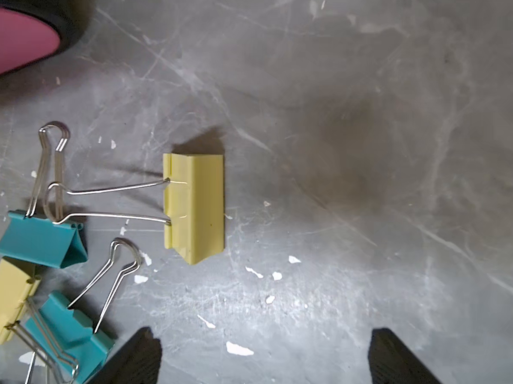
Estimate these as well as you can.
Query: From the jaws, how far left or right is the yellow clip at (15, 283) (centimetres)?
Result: left: 15.5 centimetres
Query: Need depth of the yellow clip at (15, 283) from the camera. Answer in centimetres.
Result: 18.2 centimetres
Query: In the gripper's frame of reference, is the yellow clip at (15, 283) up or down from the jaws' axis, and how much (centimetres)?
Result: down: 4.9 centimetres
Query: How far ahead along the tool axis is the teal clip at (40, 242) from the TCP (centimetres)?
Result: 7.9 centimetres
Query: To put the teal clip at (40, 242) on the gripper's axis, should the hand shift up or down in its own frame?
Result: down
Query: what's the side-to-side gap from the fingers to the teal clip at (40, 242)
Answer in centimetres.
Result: left: 13.5 centimetres
